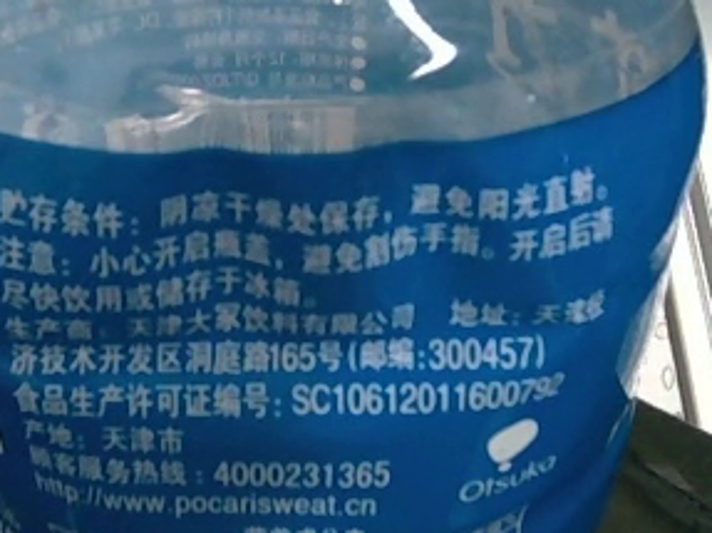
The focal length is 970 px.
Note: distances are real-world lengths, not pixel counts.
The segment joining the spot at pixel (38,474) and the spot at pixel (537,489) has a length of 3 centimetres.
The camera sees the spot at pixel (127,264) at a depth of 5 centimetres.
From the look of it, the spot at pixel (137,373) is 6 centimetres from the camera.
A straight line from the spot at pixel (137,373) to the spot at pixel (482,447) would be 2 centimetres long.
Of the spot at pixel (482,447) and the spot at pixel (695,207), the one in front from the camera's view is the spot at pixel (482,447).
